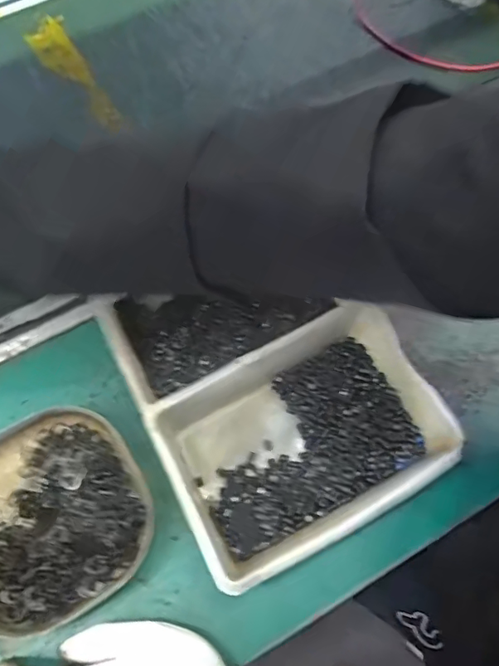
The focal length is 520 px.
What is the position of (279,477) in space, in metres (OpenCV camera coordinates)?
(0.022, 0.113, 0.411)

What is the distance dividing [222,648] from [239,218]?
11.82 inches

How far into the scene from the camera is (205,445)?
423 millimetres

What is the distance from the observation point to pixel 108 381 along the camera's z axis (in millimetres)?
443

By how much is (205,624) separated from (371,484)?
0.16 meters

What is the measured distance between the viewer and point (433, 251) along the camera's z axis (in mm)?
245

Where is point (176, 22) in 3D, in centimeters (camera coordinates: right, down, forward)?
(-9.2, -38.7, 64.8)

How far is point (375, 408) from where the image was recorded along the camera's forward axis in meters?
0.43

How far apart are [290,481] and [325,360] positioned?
0.10 meters

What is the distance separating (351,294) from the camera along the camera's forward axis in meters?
0.30

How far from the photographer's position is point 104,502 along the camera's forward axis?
1.291ft

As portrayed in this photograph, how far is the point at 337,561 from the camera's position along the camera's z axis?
0.40m

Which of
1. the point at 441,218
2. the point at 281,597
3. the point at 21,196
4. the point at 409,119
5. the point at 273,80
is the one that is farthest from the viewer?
the point at 273,80

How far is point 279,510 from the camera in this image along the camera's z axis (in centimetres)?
39.7

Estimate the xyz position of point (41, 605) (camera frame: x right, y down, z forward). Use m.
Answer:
(-0.150, 0.196, 0.367)

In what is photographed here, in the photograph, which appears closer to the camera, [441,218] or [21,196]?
[441,218]

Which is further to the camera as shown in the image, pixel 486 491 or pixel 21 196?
pixel 486 491

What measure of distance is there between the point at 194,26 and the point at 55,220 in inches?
17.66

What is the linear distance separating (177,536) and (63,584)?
0.09m

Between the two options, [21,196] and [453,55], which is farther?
[453,55]

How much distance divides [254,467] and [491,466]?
0.18m

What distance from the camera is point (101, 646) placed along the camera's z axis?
0.36 m

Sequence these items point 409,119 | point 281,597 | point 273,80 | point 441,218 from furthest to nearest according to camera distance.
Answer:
point 273,80 > point 281,597 > point 409,119 > point 441,218
